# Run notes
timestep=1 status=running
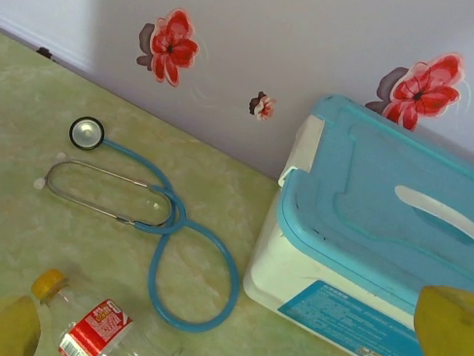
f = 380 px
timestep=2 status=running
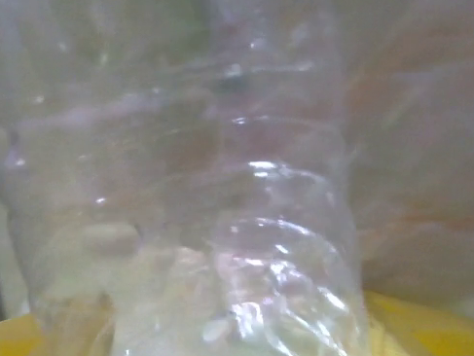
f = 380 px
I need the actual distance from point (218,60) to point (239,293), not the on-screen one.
59 millimetres.

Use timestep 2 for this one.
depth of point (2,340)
70 millimetres.

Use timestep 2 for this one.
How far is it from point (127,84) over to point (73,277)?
64 millimetres.

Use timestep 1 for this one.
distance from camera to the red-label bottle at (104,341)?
324 millimetres.

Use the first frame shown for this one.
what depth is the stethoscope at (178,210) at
503 millimetres.

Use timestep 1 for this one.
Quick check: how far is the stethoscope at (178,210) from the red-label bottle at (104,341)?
207 millimetres.

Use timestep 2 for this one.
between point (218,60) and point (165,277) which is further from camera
Point (165,277).

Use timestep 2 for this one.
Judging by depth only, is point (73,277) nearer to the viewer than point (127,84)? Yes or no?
No.

